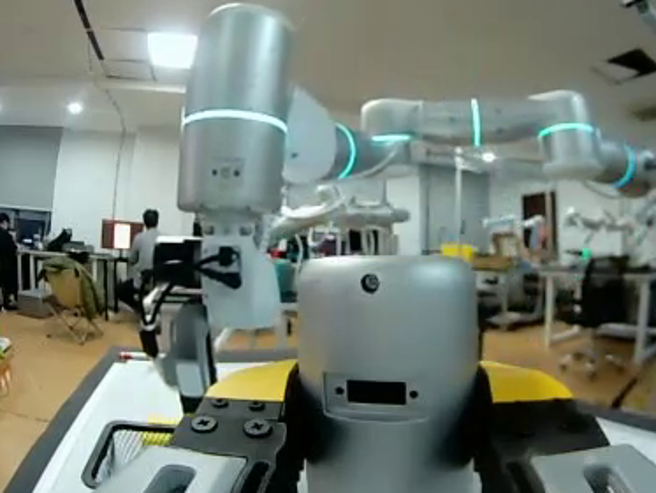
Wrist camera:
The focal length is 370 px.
Q1. Check: the spot at [512, 48] nearer than 4 feet to camera?
A1. Nope

Q2. Check: the spot at [95, 55] nearer than 14 feet to camera?
A2. Yep

Q3. Check: the spot at [583, 303] nearer than 5 feet to camera?
A3. Nope

Q4. Check: the spot at [591, 6] nearer than 10 feet to camera?
A4. Yep

Q5. Check: the spot at [115, 34] nearer than 5 feet to camera?
A5. Nope

Q6. Check: the spot at [614, 67] nearer than 20 feet to camera?
A6. Yep

